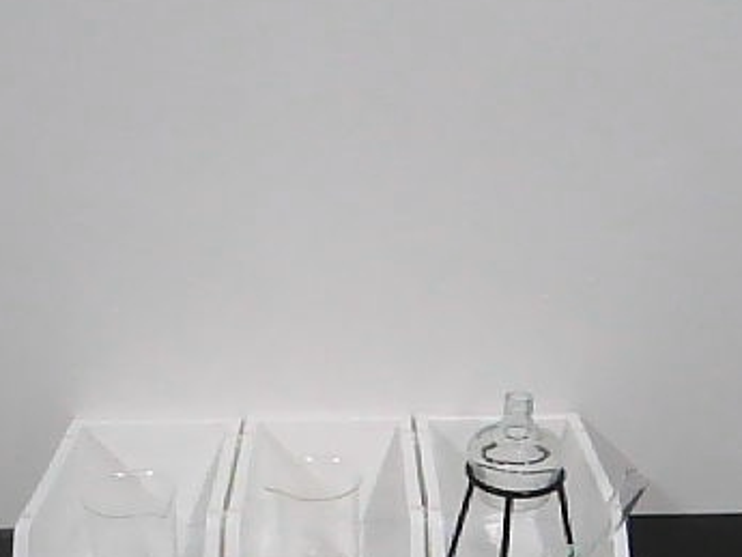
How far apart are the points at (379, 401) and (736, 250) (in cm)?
34.8
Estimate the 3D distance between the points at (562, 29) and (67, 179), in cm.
42.8
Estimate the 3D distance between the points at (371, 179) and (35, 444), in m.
0.40
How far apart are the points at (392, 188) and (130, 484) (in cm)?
36.4
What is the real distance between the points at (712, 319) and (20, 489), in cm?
66.5
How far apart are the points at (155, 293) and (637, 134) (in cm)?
43.6
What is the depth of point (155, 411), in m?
0.97
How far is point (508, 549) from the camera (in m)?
0.98
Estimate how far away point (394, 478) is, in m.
1.00
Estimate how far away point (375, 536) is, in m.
1.00
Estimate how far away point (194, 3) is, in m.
0.84
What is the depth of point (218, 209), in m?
0.90
